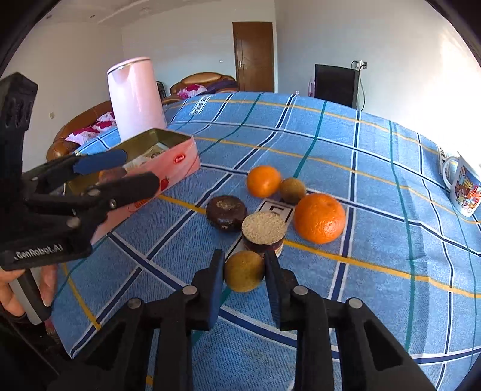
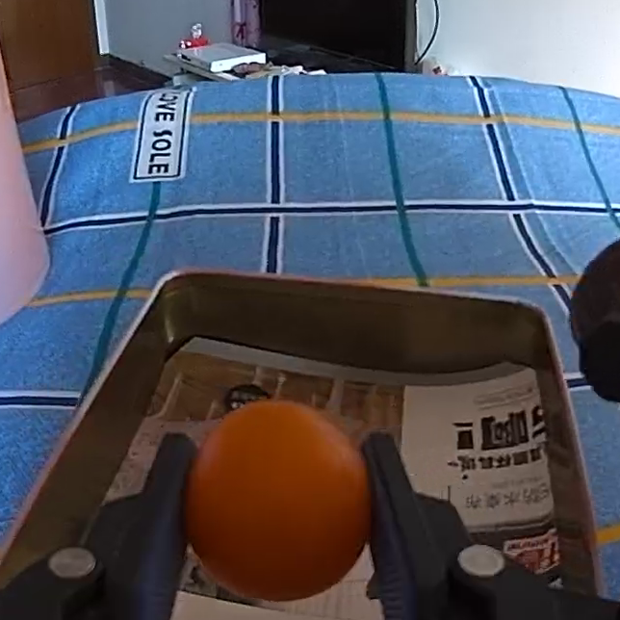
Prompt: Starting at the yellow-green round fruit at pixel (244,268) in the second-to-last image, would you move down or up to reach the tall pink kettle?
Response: Up

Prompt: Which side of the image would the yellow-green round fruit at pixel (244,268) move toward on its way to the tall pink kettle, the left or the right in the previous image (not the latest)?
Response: Left

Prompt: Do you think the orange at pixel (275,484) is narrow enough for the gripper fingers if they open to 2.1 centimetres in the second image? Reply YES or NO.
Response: NO

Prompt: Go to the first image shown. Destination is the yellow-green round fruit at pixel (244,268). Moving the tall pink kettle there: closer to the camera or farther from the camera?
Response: Closer

